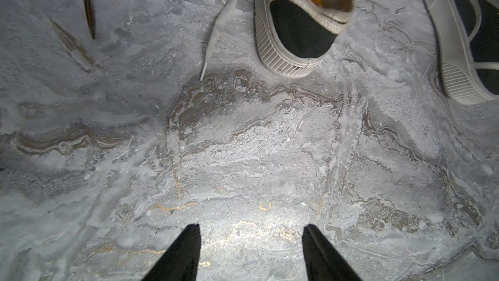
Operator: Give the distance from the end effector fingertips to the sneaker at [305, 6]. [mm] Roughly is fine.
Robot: Approximately 165 mm
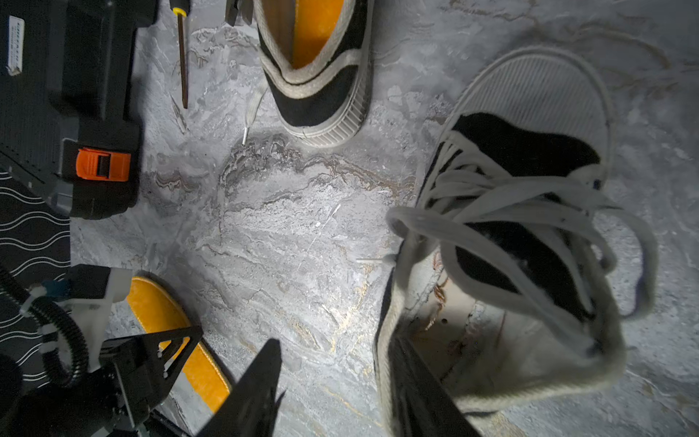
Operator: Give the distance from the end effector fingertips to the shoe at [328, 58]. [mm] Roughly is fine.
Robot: Approximately 147 mm
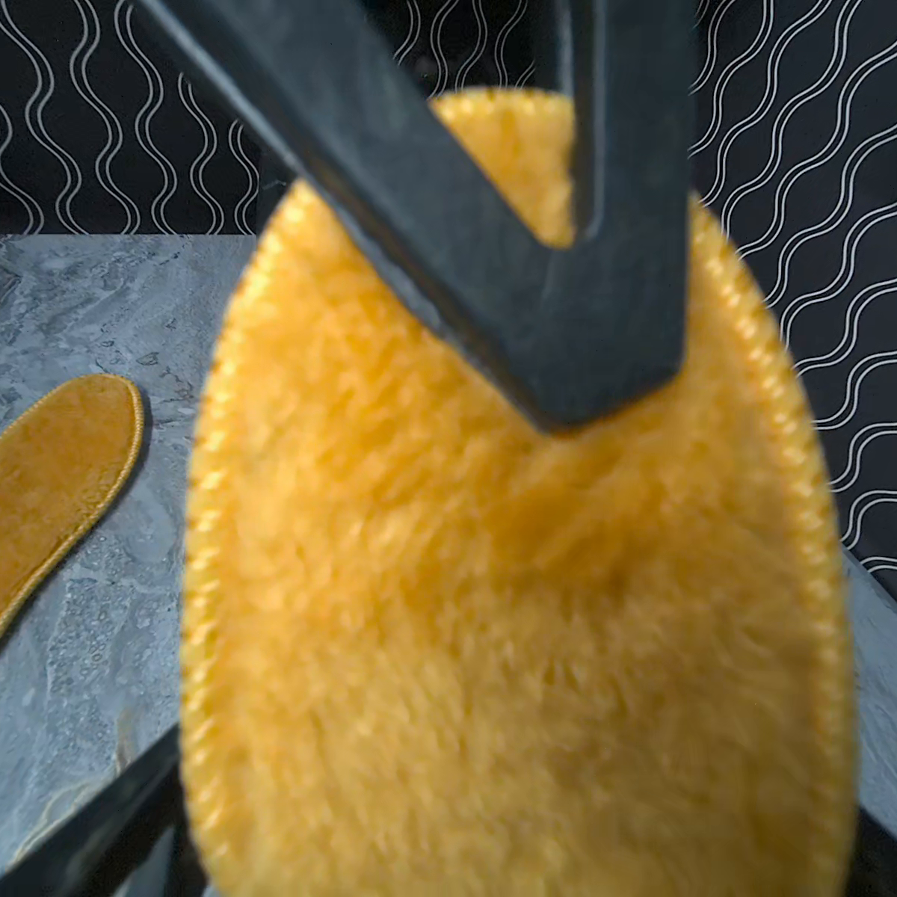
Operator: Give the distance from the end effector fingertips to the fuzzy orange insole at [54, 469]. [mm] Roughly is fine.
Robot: Approximately 333 mm
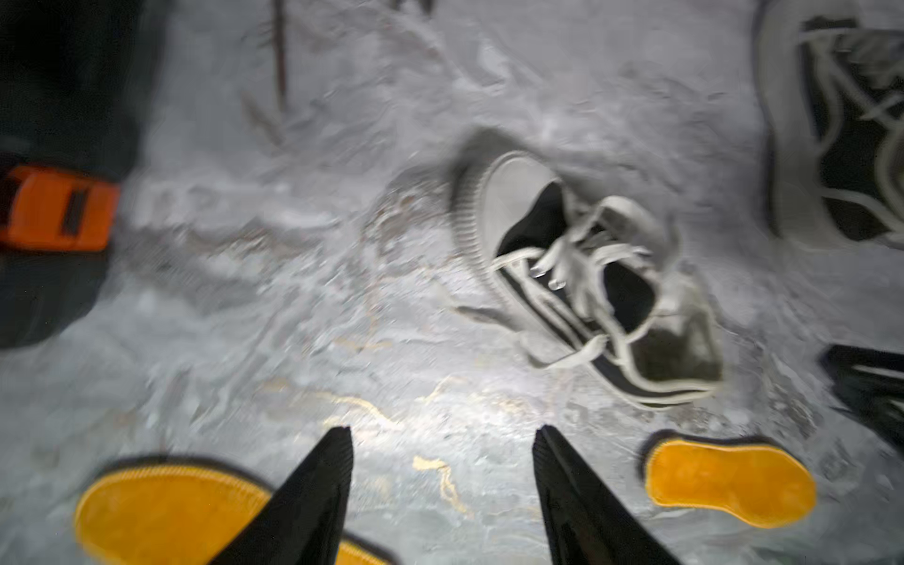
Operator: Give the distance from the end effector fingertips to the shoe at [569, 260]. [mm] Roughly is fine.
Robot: Approximately 147 mm
